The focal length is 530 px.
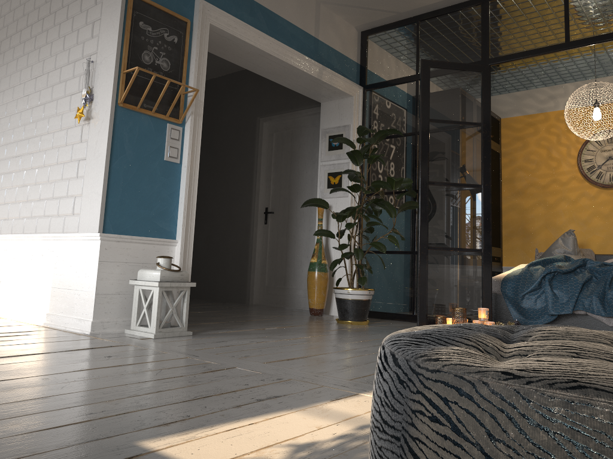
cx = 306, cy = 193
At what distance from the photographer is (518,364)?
1.83 ft

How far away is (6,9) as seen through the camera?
4593mm

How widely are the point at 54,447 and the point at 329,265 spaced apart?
13.8 feet

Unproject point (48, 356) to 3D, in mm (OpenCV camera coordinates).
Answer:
(-1150, 728, 2358)

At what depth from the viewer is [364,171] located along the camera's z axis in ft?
17.8

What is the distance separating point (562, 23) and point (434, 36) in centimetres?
115

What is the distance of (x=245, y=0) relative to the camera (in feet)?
14.1

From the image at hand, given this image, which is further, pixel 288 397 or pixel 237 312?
pixel 237 312

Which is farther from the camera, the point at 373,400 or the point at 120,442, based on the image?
the point at 120,442

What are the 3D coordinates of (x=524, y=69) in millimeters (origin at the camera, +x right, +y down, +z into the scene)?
(2654, -1515, 6441)

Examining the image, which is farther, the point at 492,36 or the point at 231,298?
the point at 231,298

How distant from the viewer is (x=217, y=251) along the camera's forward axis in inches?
266

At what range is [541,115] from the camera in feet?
23.0

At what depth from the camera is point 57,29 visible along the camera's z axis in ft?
12.9

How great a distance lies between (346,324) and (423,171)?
1445 mm

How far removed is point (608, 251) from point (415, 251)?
2.91 meters

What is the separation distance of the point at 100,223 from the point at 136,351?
94cm

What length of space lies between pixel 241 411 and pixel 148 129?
2358mm

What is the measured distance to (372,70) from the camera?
5.54 m

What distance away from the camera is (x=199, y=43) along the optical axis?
3826 millimetres

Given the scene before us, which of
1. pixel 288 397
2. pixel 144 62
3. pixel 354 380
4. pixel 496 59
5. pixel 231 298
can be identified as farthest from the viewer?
pixel 231 298

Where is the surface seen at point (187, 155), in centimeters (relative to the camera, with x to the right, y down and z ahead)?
(-83, -27, 369)

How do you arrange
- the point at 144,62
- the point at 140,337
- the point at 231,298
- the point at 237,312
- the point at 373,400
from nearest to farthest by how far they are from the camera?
the point at 373,400 → the point at 140,337 → the point at 144,62 → the point at 237,312 → the point at 231,298
